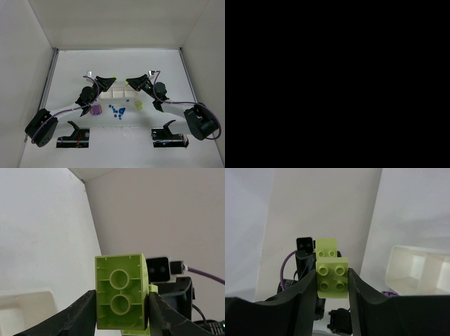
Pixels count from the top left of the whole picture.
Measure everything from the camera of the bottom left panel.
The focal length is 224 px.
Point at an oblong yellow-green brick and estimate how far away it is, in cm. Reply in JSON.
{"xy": [120, 285], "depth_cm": 14.2}
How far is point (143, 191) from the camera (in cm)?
80.8
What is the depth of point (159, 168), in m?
0.799
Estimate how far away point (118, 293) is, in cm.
14.0
